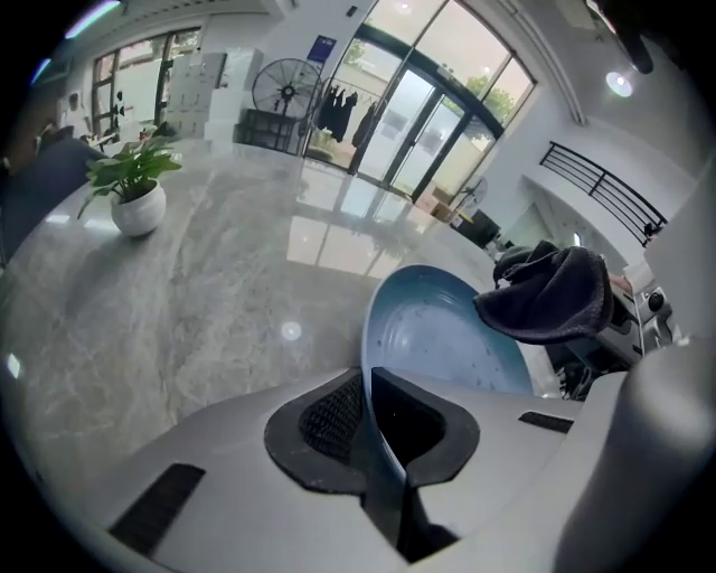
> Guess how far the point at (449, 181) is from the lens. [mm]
3240 millimetres
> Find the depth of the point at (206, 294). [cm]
10.4 centimetres
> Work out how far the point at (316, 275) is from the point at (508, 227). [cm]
618.2 centimetres
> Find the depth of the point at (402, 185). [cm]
326.4 centimetres
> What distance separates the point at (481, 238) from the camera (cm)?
338.8 centimetres
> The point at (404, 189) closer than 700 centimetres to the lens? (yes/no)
Yes
